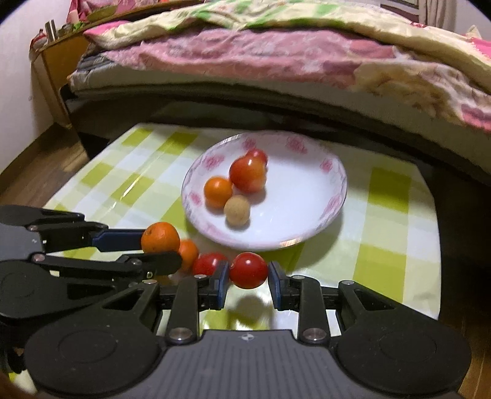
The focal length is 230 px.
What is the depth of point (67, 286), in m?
0.071
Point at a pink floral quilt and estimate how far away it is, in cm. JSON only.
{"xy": [343, 60], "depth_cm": 19.4}
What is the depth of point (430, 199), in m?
0.225
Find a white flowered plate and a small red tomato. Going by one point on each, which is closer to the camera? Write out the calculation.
White flowered plate: at (304, 195), depth ≈ 25.2 cm
Small red tomato: at (249, 268), depth ≈ 13.3 cm
Depths: 13.3 < 25.2
Closer: small red tomato
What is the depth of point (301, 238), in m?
0.188
